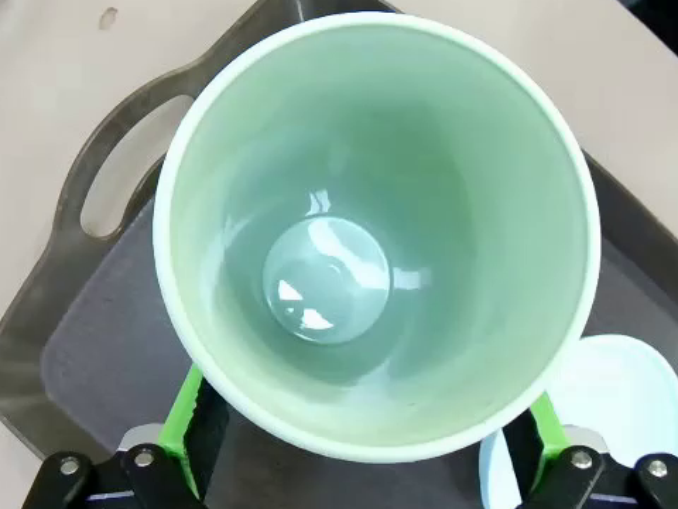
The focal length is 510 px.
Query: How far are the point at 427,24 and the light blue bowl near 612,407 from each other? Use centimetres. Format: JSON
Result: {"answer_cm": 21.1}
Query: depth of the light blue bowl near 612,407
Use centimetres. Format: JSON
Result: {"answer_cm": 21.9}
Query: the camera and the point at 33,95 less than 50 cm apart? Format: JSON
Result: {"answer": true}
Query: Work out how far the point at 599,188 is from the point at 486,58. Use centimetres. Format: JSON
Result: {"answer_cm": 19.9}
Query: Tell me if the point at 61,299 is beyond 10 cm from the camera. Format: JSON
Result: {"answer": true}
Query: how far between the point at 89,313 and the point at 33,95
Use centimetres. Format: JSON
Result: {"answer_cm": 13.1}
Query: The point at 89,313 and the point at 486,58: which of them is farther from the lens? Format: JSON
Result: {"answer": "point at 89,313"}
Query: Which has the larger depth value, the point at 427,24 or the point at 599,188? Format: JSON
Result: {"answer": "point at 599,188"}
